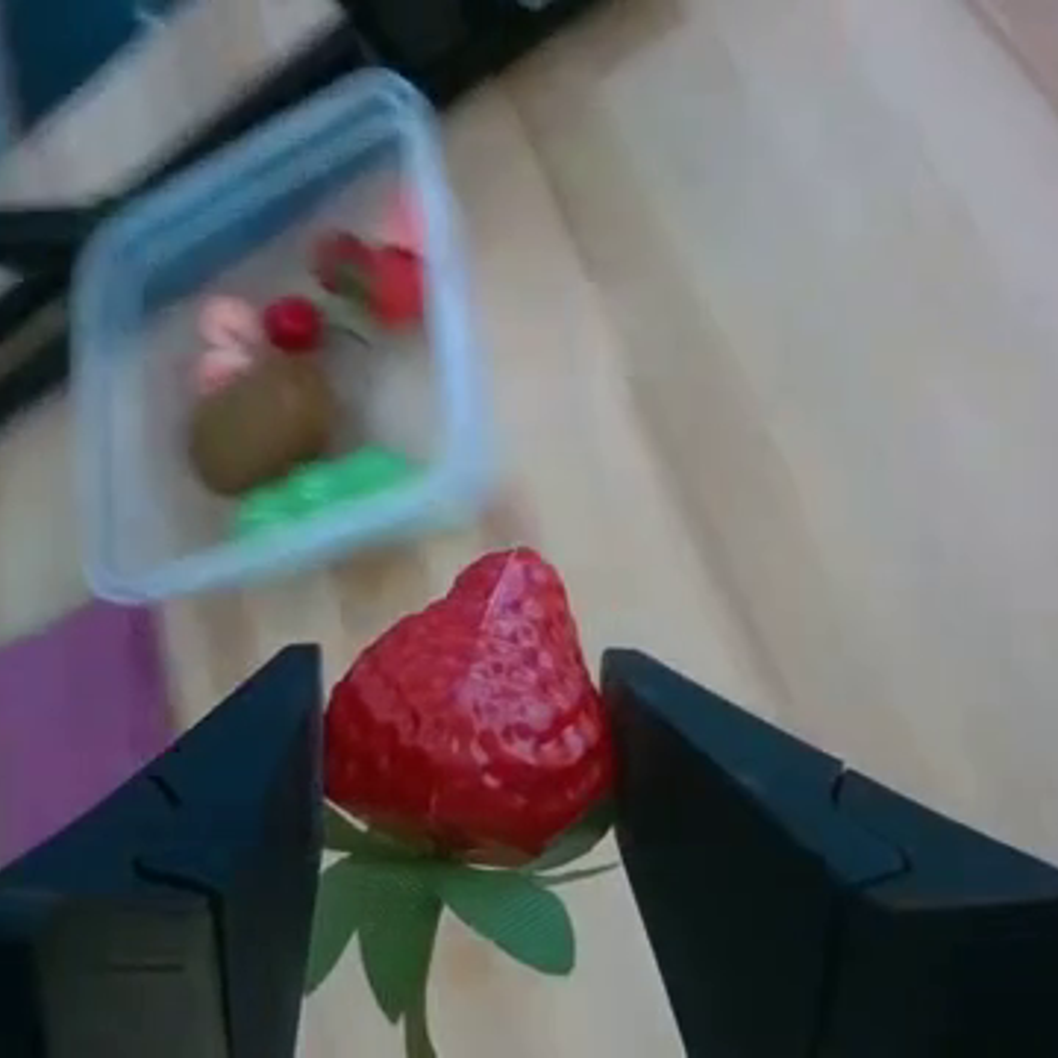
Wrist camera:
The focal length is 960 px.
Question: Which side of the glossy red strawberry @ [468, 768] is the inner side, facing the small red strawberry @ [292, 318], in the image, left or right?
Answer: left

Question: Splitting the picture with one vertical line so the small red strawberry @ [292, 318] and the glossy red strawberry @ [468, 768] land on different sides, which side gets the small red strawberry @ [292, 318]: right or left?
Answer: left

